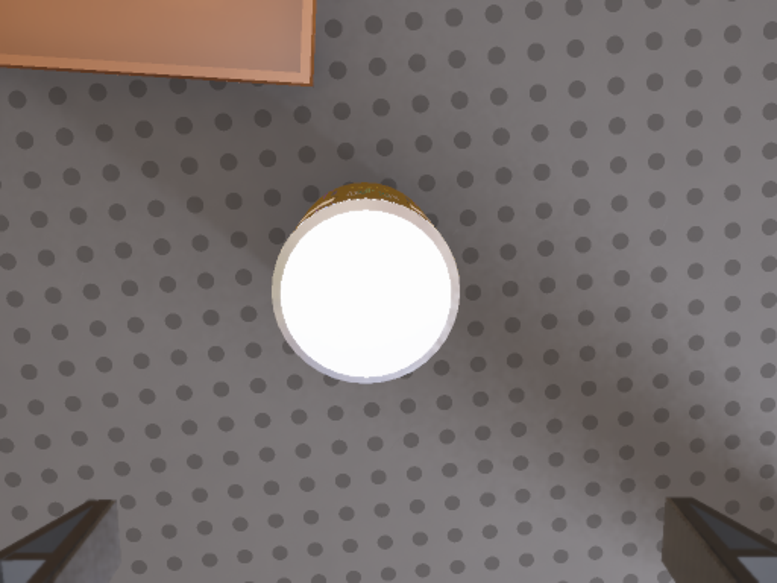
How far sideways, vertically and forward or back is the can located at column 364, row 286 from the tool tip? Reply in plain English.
The can located at column 364, row 286 is 0.010 m left, 0.005 m up and 0.183 m forward.
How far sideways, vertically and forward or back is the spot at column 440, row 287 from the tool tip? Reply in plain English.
The spot at column 440, row 287 is 0.020 m right, 0.004 m up and 0.184 m forward.
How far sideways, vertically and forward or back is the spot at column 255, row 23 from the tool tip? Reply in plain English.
The spot at column 255, row 23 is 0.066 m left, 0.117 m up and 0.286 m forward.
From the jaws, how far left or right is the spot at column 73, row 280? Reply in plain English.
Close to 0.166 m left.
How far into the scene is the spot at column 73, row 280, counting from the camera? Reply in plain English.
About 0.404 m.
